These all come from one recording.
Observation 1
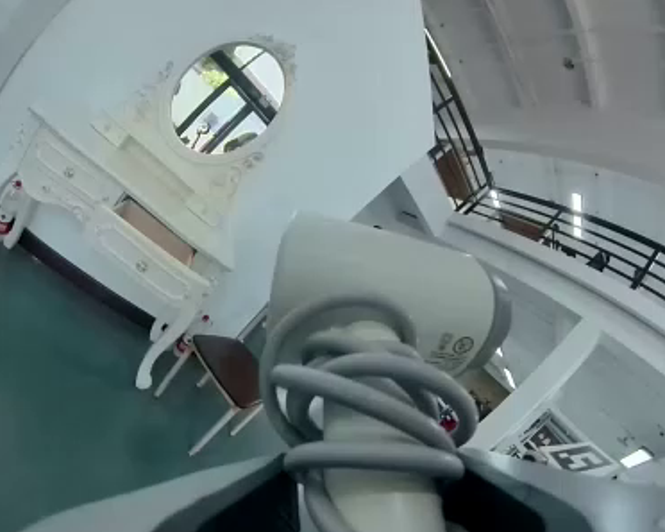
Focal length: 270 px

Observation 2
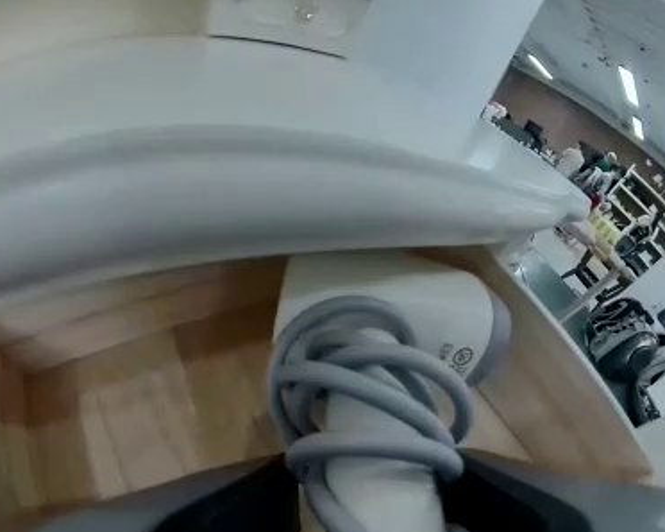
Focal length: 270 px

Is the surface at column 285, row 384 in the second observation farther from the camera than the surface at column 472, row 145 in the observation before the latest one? no
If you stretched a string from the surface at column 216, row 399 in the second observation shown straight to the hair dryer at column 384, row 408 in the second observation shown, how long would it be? 0.11 meters
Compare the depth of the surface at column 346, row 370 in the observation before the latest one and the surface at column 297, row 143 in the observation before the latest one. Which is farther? the surface at column 297, row 143 in the observation before the latest one
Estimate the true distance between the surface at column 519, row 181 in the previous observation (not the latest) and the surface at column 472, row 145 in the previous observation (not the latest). 0.91 meters
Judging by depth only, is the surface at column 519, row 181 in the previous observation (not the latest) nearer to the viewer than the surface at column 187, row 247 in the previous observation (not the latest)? no
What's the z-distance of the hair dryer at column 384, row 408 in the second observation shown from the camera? 0.07 meters
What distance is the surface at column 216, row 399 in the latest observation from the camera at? 0.14 meters
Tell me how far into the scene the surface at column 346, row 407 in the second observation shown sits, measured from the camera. 0.07 meters
